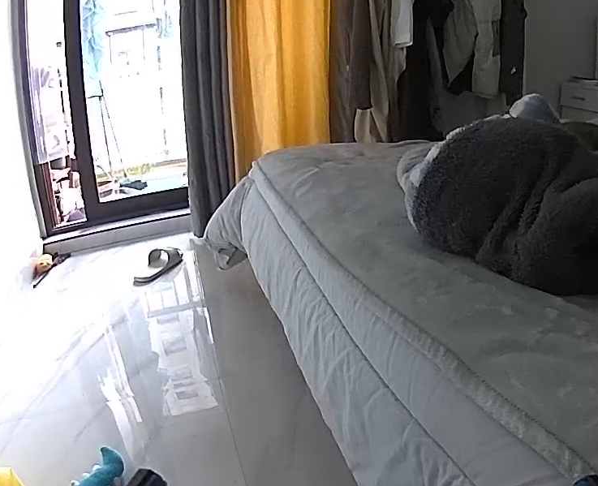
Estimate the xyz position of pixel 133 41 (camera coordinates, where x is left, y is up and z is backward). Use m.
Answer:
(0.778, 0.954, -2.106)

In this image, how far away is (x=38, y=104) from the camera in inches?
80.17

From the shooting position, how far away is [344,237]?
0.688m

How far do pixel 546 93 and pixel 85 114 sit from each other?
2.319 meters

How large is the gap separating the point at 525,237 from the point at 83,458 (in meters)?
0.904

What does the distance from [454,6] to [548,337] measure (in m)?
1.947

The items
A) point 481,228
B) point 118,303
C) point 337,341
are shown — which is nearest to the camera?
point 481,228

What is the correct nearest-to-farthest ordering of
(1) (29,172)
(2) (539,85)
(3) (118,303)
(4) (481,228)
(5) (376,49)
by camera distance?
1. (4) (481,228)
2. (3) (118,303)
3. (5) (376,49)
4. (1) (29,172)
5. (2) (539,85)

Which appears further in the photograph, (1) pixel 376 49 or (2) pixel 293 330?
(1) pixel 376 49

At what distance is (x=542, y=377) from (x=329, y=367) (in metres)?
0.316

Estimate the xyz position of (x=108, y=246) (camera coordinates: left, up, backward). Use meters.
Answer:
(0.852, 0.012, -2.126)

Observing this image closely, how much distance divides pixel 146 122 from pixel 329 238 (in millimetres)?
1824

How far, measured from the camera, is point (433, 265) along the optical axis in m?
0.545

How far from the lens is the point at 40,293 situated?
1736 millimetres

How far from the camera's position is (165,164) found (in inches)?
92.91

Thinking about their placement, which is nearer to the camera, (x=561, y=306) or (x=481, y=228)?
(x=561, y=306)

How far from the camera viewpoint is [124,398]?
1.072 meters

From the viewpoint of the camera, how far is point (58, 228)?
2241 millimetres

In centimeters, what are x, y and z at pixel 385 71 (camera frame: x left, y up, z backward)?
(-31.5, 68.1, -186.5)

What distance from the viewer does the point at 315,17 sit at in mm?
1934

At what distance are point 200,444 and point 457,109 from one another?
6.604ft

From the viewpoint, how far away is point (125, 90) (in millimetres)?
2177
